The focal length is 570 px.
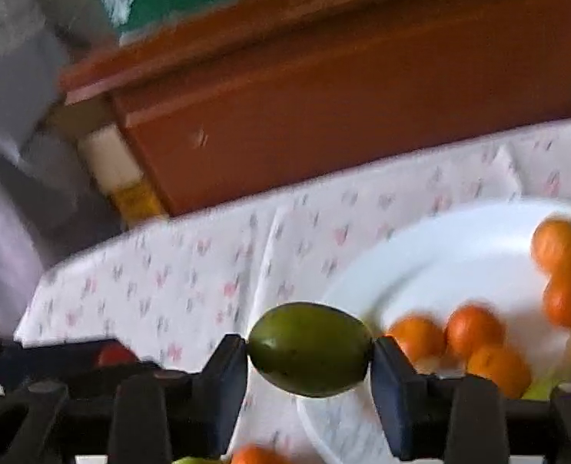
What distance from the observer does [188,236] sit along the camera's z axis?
49.0cm

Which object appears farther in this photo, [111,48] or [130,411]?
[111,48]

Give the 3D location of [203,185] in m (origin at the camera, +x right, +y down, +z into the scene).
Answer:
(-0.072, -0.041, 0.501)

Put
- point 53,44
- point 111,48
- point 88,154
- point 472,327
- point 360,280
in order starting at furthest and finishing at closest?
point 53,44, point 88,154, point 111,48, point 360,280, point 472,327

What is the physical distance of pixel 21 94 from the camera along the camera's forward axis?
643 mm

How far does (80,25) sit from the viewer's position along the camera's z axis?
2.761 feet

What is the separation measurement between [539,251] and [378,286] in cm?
10.0

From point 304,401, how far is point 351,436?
3.5 cm

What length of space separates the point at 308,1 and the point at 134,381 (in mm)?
332

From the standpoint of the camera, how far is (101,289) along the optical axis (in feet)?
1.585

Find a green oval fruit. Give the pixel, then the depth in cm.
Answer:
(312, 349), 14.0 cm

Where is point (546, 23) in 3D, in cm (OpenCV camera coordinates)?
(18.7, -15.0, 36.2)

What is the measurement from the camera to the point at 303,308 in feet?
0.487

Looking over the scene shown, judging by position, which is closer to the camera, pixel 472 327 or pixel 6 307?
pixel 472 327

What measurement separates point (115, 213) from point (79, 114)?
5.48 inches

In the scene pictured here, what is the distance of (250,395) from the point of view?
326 millimetres

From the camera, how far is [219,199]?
506 millimetres

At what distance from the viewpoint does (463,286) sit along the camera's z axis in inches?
12.73
